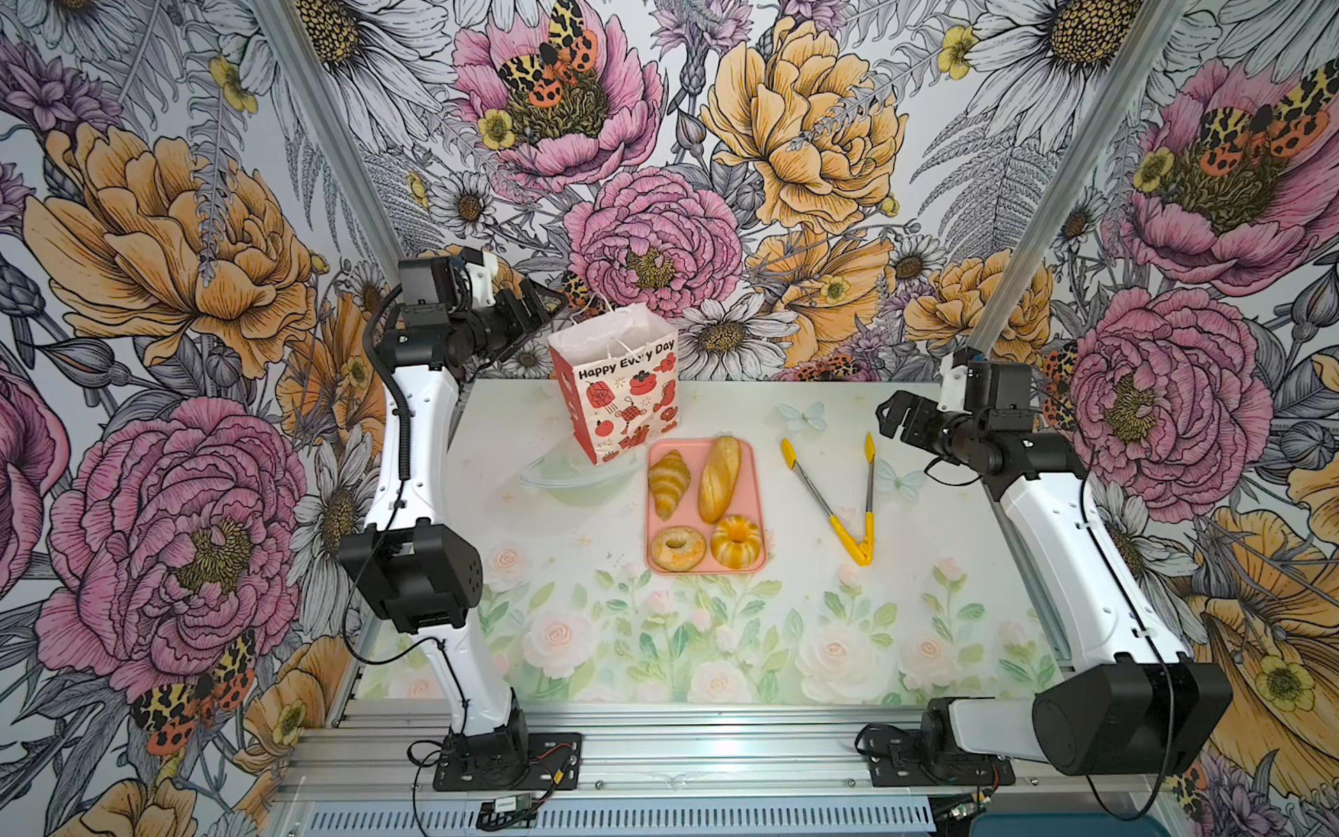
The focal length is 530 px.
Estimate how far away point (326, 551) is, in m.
0.83
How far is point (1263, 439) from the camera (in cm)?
61.7
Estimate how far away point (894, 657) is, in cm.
85.3
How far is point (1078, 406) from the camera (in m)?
0.90
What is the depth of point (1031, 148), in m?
0.88
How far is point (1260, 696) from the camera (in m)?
0.62
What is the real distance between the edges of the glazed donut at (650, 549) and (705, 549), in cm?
9.7
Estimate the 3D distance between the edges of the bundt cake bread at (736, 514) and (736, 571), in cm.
10.0
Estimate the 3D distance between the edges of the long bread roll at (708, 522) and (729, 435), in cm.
19.0
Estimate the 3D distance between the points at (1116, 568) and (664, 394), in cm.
74.0
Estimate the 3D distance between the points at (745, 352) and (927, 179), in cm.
48.4
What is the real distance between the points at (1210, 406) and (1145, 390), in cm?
9.9
